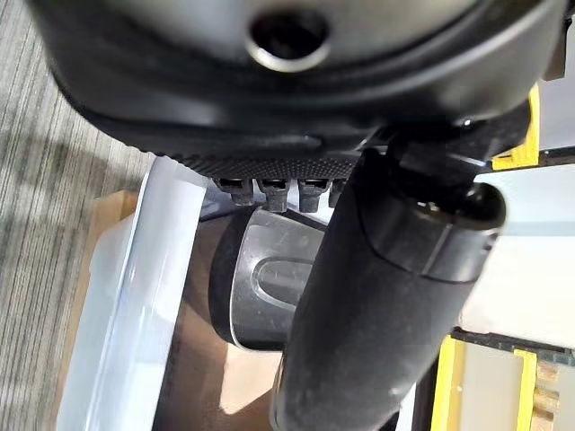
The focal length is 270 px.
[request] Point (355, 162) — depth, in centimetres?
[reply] 7.7
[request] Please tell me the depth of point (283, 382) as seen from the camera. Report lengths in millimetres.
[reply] 88
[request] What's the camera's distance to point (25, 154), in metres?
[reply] 0.423
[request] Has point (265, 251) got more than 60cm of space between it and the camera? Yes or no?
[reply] No
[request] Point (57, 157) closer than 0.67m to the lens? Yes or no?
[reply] Yes
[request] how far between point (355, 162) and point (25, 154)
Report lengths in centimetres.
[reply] 57.3
